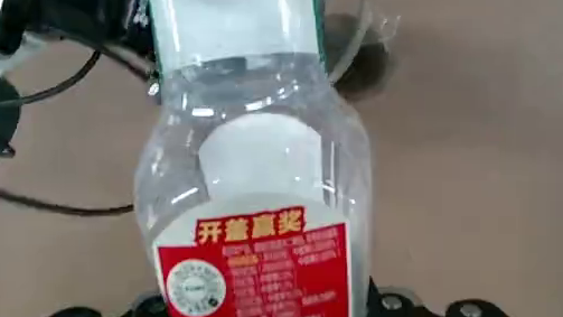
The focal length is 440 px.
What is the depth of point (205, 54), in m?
0.104
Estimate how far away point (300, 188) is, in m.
0.091
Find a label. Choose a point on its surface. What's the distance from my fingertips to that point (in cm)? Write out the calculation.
Where the fingertips would meet: at (284, 259), depth ≈ 15.6 cm
Label: at (255, 287), depth ≈ 8.8 cm
Ahead = object depth - fingertip depth = 8.8 - 15.6 = -6.8 cm
Right of the fingertips ≈ -0.2 cm
Down from the fingertips ≈ -1.8 cm
Total distance = √(ahead² + right² + down²) = √((-6.8)² + (-0.2)² + (-1.8)²) = 7.0 cm
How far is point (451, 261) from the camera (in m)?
0.546
